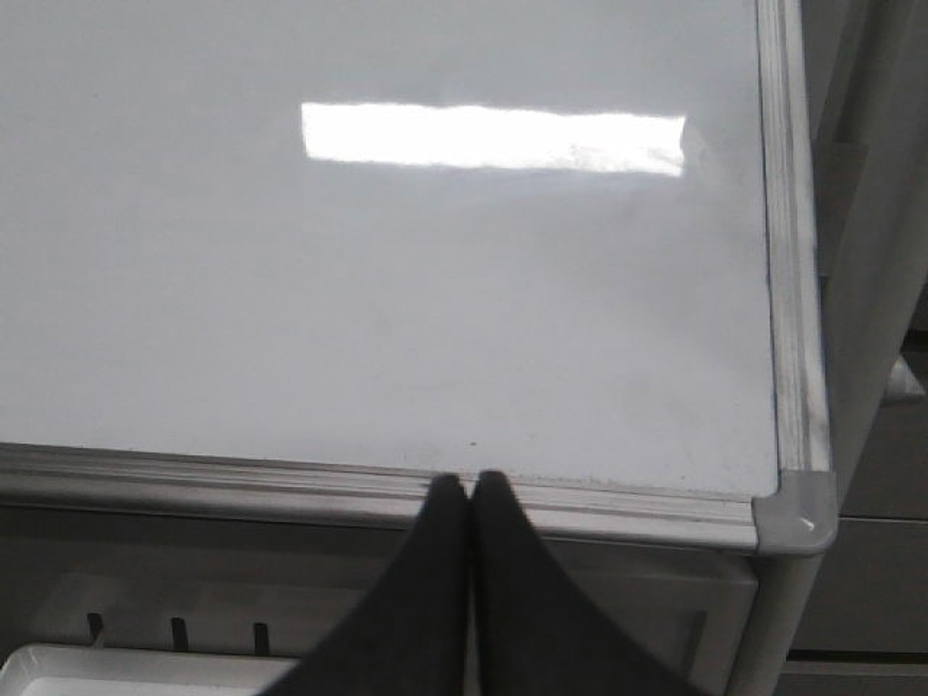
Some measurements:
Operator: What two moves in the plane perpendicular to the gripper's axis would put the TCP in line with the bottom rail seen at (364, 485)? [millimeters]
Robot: Left by 38 millimetres, then down by 75 millimetres.
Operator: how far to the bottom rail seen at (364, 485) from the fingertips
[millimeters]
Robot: About 156 millimetres.
